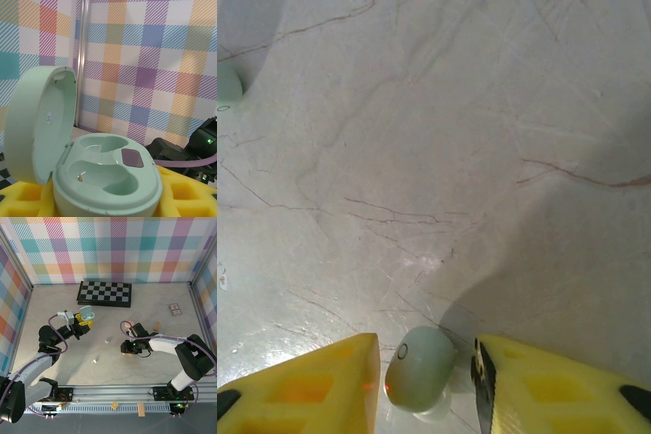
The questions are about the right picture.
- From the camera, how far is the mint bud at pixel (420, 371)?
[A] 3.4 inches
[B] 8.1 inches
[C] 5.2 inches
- [A]
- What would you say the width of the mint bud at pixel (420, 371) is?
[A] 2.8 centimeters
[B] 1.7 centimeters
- [B]
